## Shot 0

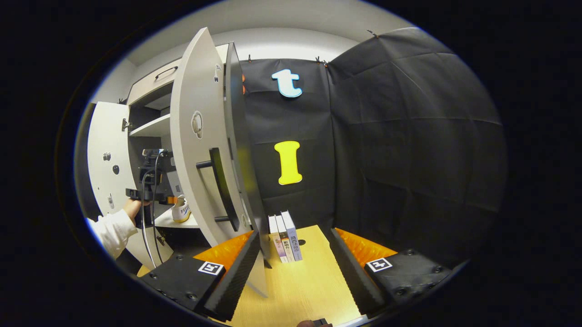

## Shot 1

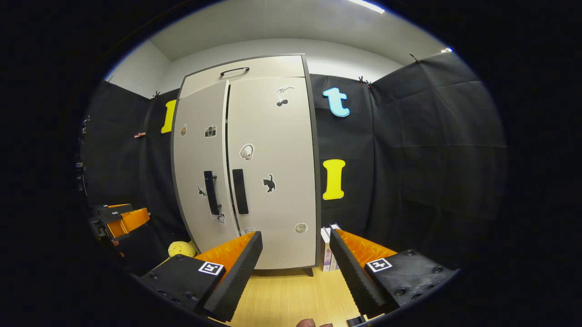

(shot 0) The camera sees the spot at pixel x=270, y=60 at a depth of 87.9cm.
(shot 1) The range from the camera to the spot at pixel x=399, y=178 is 84.8cm.
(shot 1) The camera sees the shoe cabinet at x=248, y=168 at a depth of 39.8cm.
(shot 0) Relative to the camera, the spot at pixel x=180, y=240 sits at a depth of 50.0cm.
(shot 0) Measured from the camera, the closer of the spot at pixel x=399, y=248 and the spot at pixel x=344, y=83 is the spot at pixel x=399, y=248.
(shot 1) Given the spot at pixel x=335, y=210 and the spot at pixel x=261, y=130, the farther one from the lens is the spot at pixel x=335, y=210.
